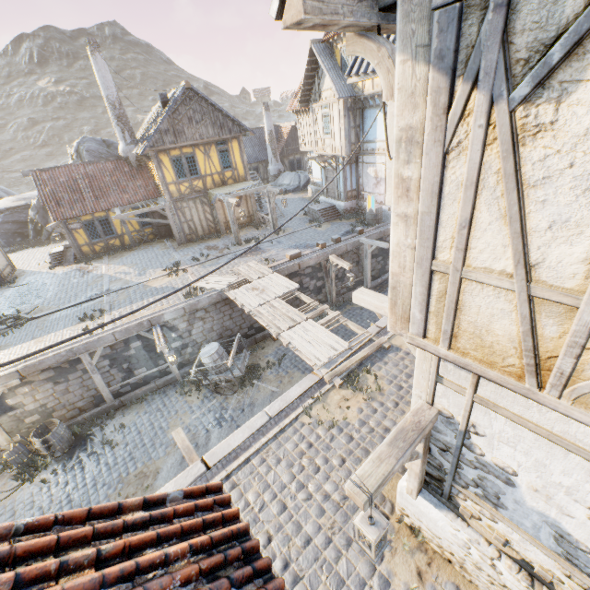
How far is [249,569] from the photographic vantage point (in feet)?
8.21

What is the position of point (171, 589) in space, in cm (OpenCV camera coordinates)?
(-90, 213, 213)

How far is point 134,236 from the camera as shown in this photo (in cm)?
2142

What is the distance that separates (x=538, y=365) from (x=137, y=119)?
95.0 metres

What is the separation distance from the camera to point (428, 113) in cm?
225

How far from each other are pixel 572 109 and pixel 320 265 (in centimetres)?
1457

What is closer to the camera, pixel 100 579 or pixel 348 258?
pixel 100 579

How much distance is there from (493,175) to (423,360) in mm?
2995

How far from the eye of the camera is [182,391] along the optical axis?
12992mm

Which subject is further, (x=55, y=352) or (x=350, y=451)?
(x=55, y=352)

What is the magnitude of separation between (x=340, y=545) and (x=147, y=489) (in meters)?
7.48

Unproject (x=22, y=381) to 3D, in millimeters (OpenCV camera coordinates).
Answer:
(-10201, 3228, 11047)

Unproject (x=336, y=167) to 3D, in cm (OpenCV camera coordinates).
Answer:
(283, -860, 1988)

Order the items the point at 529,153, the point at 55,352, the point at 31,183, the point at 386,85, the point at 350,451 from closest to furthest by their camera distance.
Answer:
the point at 529,153 → the point at 386,85 → the point at 350,451 → the point at 55,352 → the point at 31,183

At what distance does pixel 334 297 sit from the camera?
16750 millimetres

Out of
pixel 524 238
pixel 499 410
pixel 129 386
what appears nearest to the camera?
pixel 524 238

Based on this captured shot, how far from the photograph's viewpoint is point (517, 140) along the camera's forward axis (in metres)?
1.95

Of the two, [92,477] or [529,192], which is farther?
[92,477]

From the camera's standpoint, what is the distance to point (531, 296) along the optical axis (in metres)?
2.28

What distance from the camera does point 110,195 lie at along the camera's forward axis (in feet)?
65.8

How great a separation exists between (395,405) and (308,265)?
9546mm

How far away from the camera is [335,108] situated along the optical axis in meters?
17.8

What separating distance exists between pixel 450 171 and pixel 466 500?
176 inches
